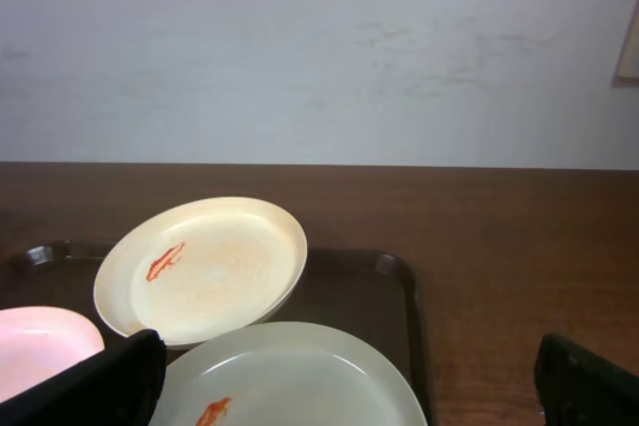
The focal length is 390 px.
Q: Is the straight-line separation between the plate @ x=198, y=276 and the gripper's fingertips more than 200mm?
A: Yep
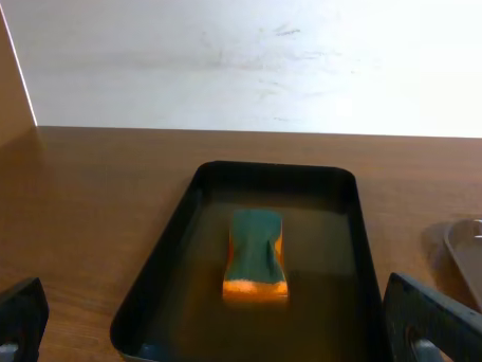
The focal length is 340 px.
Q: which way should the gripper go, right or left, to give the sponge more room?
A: left
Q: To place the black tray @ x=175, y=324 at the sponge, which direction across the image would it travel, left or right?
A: right
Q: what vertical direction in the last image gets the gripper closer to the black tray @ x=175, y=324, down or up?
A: down
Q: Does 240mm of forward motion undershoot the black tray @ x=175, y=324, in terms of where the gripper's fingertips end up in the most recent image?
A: Nope
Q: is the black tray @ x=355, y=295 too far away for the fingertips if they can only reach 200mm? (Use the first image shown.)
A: Yep
